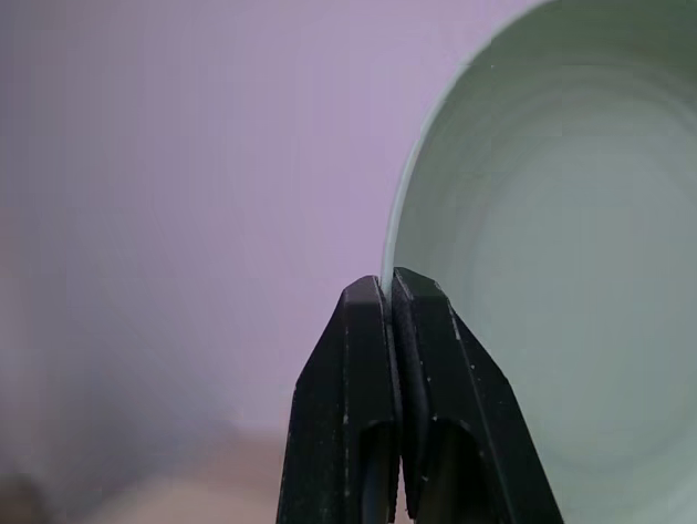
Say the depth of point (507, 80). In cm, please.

Approximately 11.6 centimetres.

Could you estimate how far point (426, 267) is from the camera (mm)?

Approximately 115 millimetres.

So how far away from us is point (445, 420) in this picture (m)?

Approximately 0.061 metres.

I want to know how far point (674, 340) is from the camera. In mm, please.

Approximately 138 millimetres.

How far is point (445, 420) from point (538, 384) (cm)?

Approximately 8.0 centimetres.

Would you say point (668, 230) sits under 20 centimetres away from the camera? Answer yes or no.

Yes.

